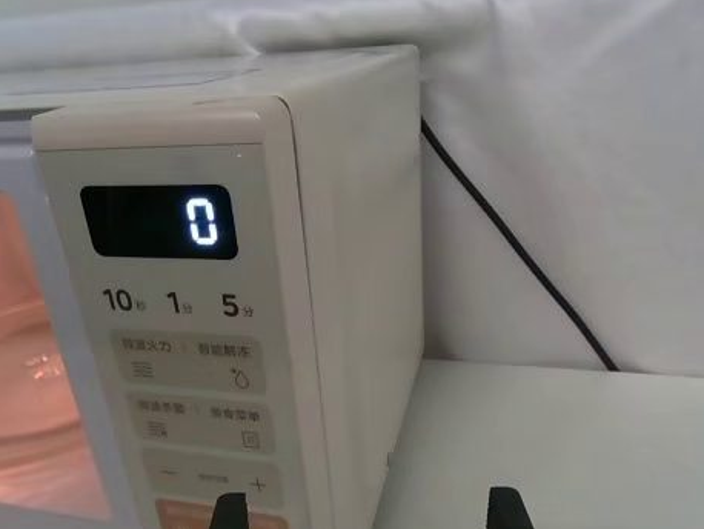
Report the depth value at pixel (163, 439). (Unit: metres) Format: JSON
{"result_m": 0.224}
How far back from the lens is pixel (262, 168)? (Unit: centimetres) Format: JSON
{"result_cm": 17.4}
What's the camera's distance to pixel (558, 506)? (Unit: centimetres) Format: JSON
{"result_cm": 35.3}
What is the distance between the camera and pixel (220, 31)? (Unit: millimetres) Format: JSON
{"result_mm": 449}
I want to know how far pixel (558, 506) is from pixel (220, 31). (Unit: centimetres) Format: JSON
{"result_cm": 39.4}
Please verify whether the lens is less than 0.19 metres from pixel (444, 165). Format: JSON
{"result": false}
